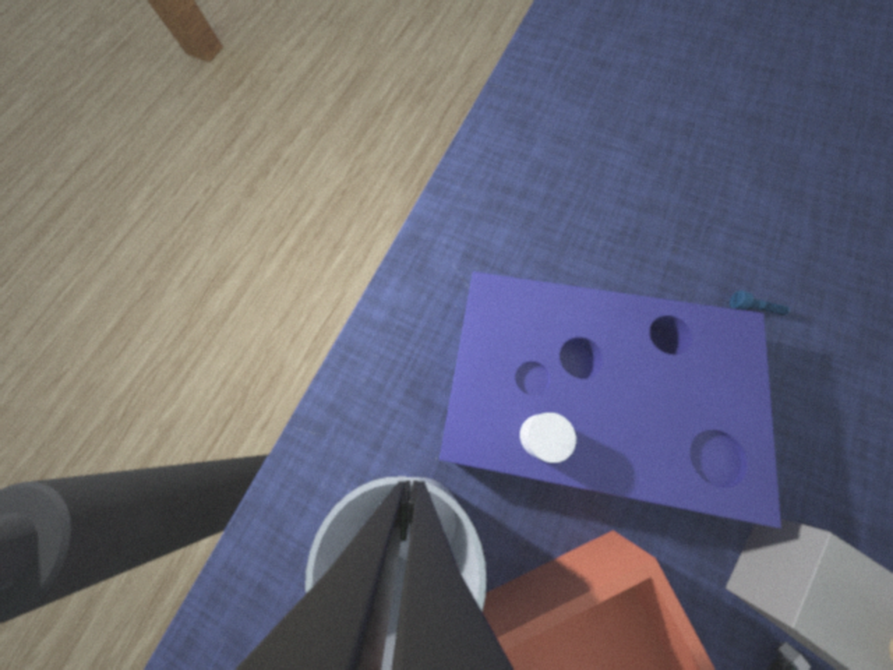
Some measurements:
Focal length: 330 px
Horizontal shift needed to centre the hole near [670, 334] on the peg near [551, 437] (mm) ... 118
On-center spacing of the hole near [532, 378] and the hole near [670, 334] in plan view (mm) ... 103
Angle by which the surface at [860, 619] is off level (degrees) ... 0
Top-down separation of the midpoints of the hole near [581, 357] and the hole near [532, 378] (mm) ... 38
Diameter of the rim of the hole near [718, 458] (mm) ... 35
